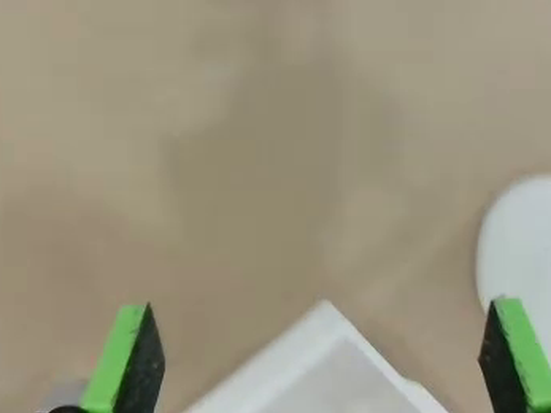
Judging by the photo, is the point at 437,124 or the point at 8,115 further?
the point at 437,124

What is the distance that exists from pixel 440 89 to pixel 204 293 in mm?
225

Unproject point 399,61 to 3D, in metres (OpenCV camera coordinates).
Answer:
(0.086, -0.101, 0.387)

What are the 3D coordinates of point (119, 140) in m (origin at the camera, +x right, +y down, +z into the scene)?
(-0.107, -0.043, 0.384)

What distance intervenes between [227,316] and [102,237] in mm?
108

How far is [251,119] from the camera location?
1.275 feet

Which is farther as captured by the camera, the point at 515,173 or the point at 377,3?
the point at 515,173

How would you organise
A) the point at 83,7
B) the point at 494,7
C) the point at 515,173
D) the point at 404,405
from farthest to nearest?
the point at 404,405, the point at 515,173, the point at 494,7, the point at 83,7

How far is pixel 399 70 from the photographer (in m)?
0.39

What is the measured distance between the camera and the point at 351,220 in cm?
41.3

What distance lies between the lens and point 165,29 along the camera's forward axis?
0.37m

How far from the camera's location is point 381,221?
415mm

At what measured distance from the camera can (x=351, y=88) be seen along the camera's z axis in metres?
0.39

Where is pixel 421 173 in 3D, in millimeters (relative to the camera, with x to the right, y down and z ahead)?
(106, -23, 409)

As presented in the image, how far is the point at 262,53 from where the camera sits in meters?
0.38

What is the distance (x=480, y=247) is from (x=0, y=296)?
0.37m

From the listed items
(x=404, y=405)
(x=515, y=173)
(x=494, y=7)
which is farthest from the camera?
(x=404, y=405)

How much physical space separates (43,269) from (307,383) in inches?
8.59

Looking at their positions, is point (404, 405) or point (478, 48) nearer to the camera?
point (478, 48)

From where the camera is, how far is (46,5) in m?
0.35

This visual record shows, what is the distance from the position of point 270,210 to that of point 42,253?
0.560ft

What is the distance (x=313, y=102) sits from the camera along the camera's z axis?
0.39 meters

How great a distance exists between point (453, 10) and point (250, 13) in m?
0.14
